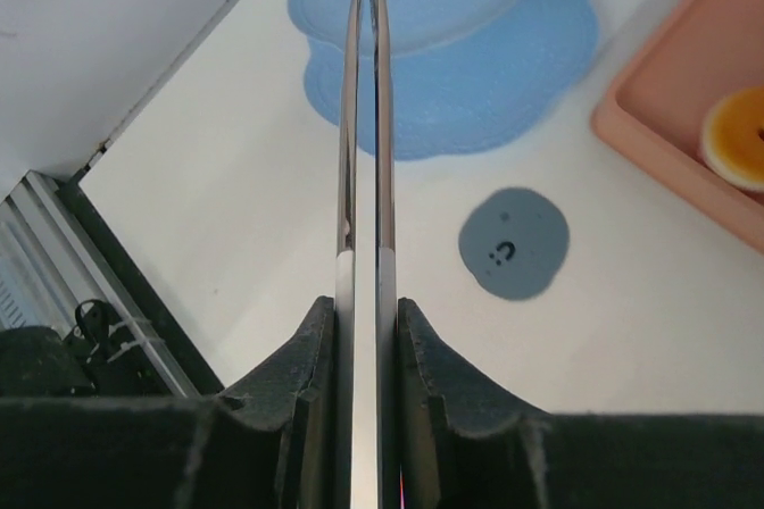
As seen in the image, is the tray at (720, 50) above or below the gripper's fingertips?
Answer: Above.
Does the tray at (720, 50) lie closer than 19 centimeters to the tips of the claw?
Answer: No.
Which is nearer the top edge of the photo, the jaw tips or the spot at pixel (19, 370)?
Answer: The jaw tips.
